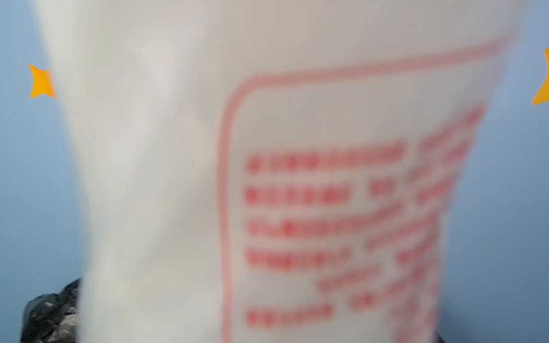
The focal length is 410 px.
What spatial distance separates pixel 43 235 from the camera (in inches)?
24.48

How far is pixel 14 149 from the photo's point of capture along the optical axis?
589 mm

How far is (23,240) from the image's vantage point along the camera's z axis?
63.2cm

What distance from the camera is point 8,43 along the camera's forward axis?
542 millimetres

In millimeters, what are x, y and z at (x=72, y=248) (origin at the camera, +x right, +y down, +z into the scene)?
(-318, 112, 620)

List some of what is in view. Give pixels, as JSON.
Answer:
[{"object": "white bottle", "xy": [276, 168]}]

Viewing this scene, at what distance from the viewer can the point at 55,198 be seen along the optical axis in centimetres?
60.0

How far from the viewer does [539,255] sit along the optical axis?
516 mm

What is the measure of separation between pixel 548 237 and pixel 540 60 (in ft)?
0.62

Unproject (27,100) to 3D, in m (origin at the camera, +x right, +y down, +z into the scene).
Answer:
(-0.368, -0.099, 0.562)

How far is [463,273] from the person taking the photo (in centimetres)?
53.7

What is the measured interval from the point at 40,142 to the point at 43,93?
0.07m

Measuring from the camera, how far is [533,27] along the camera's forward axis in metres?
0.45
